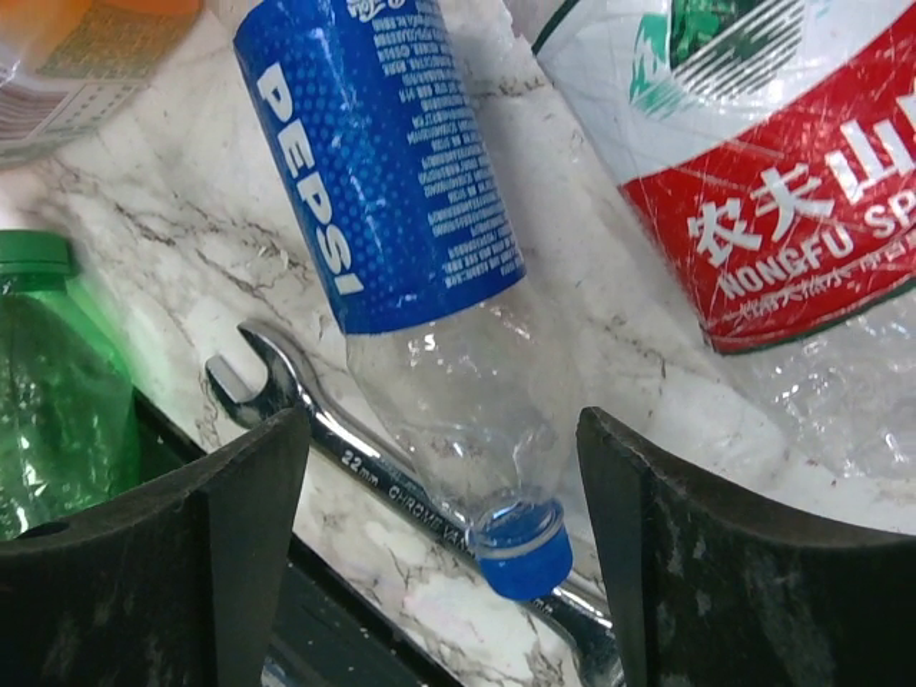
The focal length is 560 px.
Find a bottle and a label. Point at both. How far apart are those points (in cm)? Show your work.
Bottle: pixel (460, 361), depth ≈ 14.2 cm
Label: pixel (354, 82), depth ≈ 11.8 cm
Offset across the image ≈ 6.4 cm
Depth offset = 14.2 - 11.8 = 2.4 cm
Total distance = √(offset across the image² + depth offset²) = √(6.4² + 2.4²) = 6.8 cm
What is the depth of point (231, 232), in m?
0.21
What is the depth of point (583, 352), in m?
0.18
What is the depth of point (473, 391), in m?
0.15
